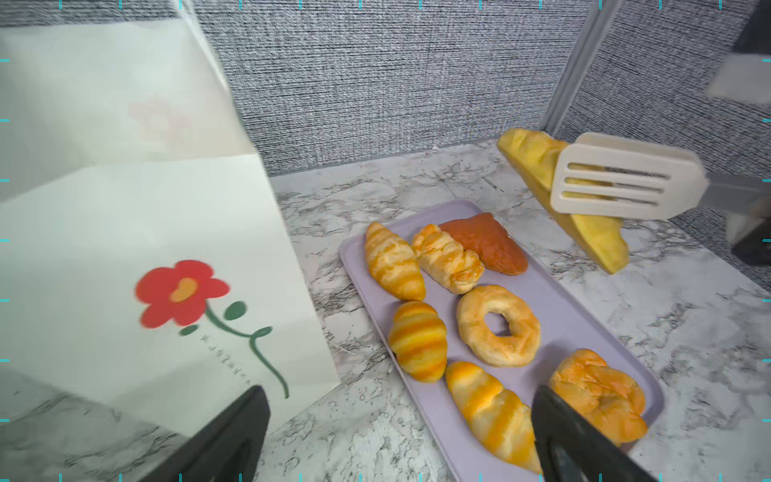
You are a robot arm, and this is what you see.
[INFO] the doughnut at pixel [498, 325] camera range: 360 mm
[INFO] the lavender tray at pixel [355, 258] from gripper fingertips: 325 mm
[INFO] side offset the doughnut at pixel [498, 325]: 139 mm right
